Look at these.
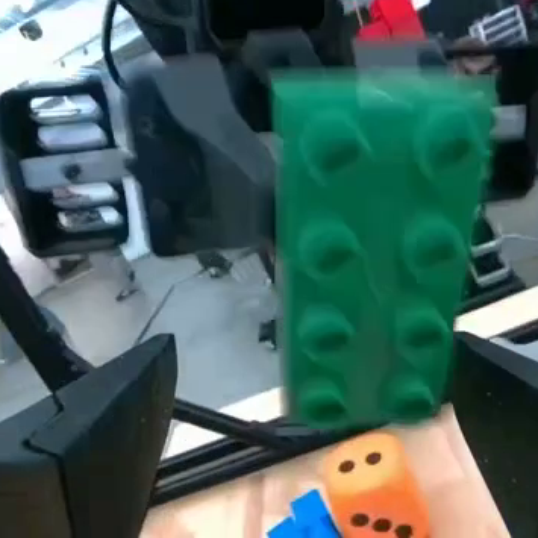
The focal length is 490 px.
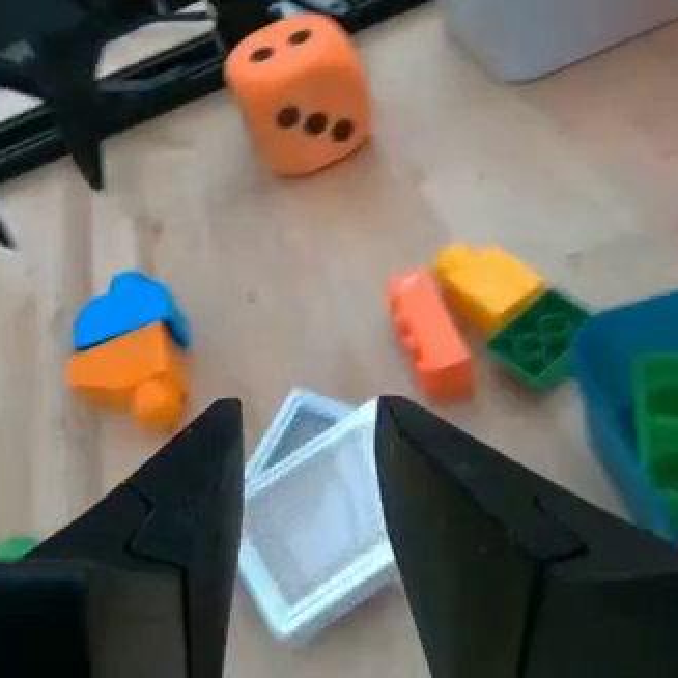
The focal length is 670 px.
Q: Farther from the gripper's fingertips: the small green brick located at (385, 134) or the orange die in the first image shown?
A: the orange die
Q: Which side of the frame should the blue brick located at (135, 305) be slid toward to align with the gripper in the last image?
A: right
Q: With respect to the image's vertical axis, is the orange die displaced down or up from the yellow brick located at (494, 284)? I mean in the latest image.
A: up
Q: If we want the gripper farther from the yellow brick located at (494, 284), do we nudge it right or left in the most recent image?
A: left
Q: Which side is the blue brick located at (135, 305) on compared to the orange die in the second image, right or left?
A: left
